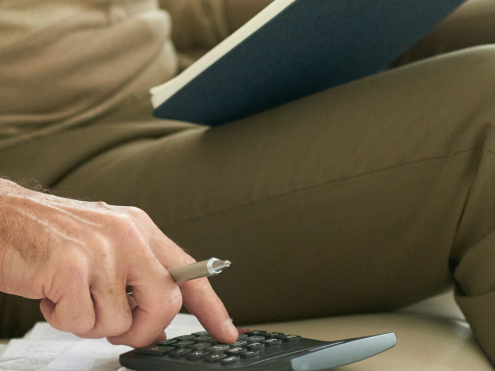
Along the viewing direction, how far away is the calculator in inches? Write numbers in words.
Thirty-eight inches
